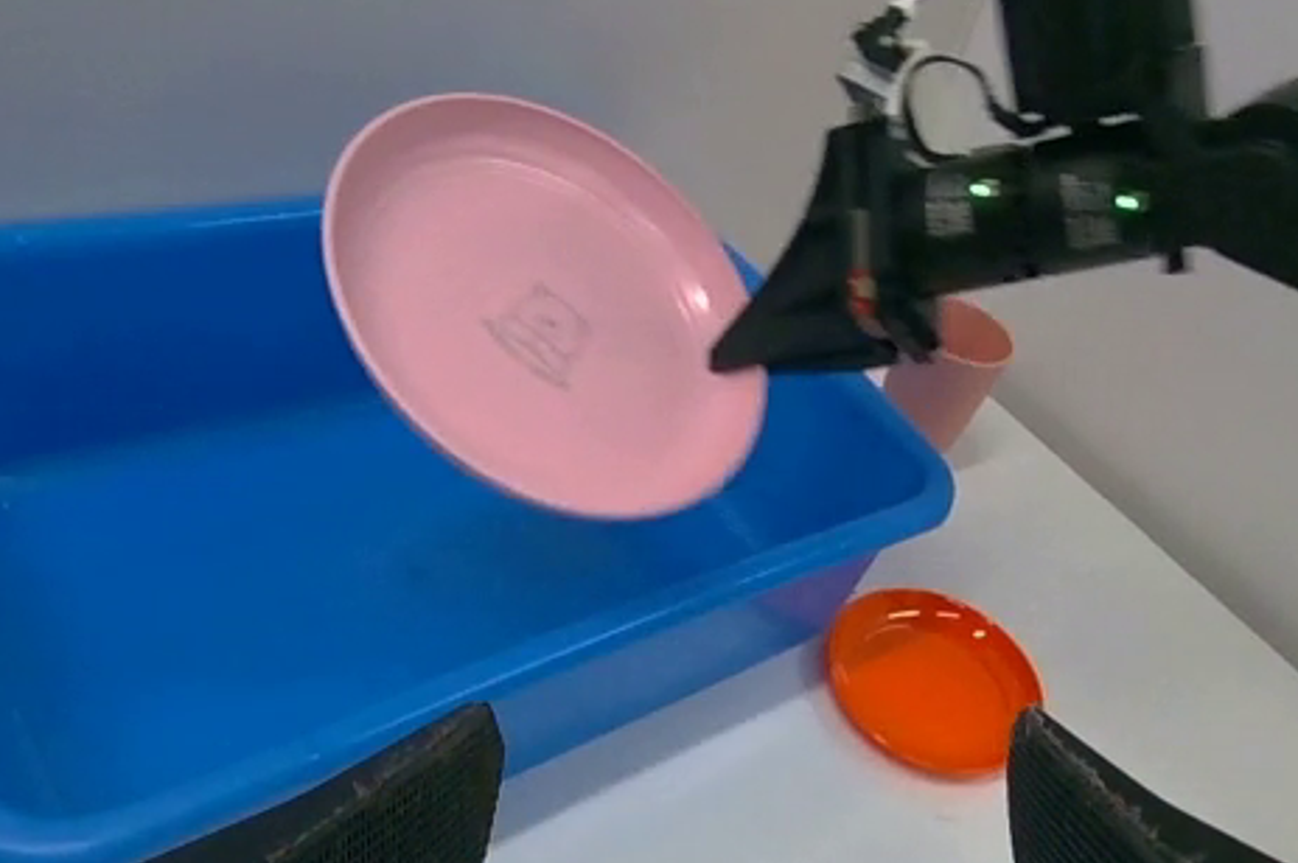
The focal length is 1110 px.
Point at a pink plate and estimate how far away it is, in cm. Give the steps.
Pixel: (531, 292)
Edges: (366, 129), (721, 484)
Size in the image = √((721 − 366)² + (484 − 129)²) = 502 px
True size ≈ 19.7 cm
Depth = focal length × true size ÷ size in the image = 1110 × 19.7 ÷ 502 = 43.6 cm
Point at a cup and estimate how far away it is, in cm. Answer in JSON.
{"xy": [943, 390], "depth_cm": 80.4}
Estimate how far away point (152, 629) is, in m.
0.583
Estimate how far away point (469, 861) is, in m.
0.138
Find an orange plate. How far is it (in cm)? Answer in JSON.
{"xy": [932, 679], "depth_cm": 73.3}
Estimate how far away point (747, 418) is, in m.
0.498
